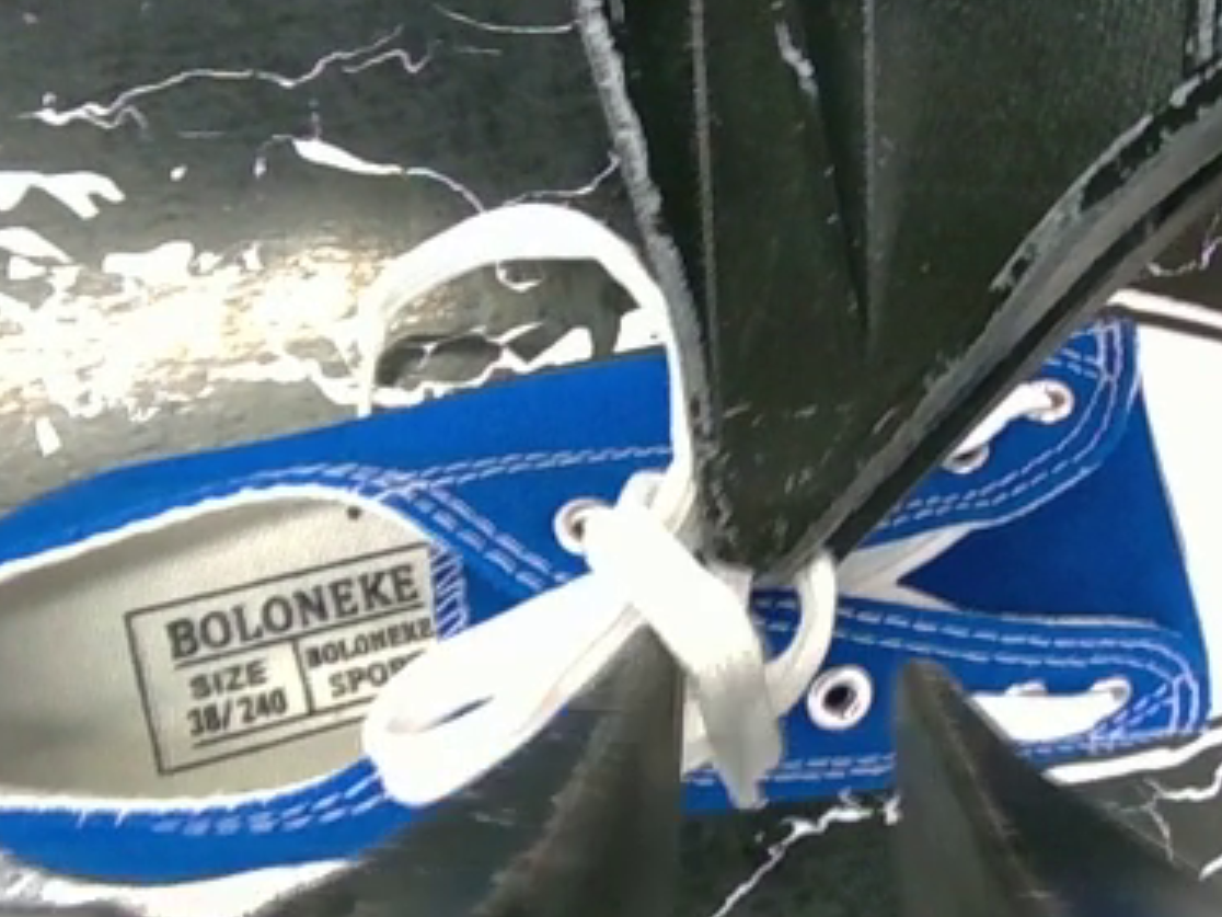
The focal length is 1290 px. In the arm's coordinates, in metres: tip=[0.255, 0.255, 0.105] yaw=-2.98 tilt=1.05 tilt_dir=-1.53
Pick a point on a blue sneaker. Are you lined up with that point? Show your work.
Blue sneaker: at (221, 662)
Going straight down, the gripper lands at: (770, 688)
Gap right in the picture: about -0.078 m
Gap up in the picture: about 0.007 m
Picture right, in the arm's axes = (cos(yaw), sin(yaw)) = (cos(-2.98), sin(-2.98)) = (-0.987, -0.161)
Picture up, in the arm's axes = (-sin(yaw), cos(yaw)) = (0.161, -0.987)
Move = gap right * picture right + gap up * picture up = -0.078 * (-0.987, -0.161) + 0.007 * (0.161, -0.987) = (0.078, 0.006) m
Target = tip + move = (0.255, 0.255) + (0.078, 0.006) = (0.333, 0.261) m
Length of the move = sqrt(0.078^2 + 0.006^2) = 0.078 m
Lined up (within 0.02 m)? 0.078 >= 0.02, so no
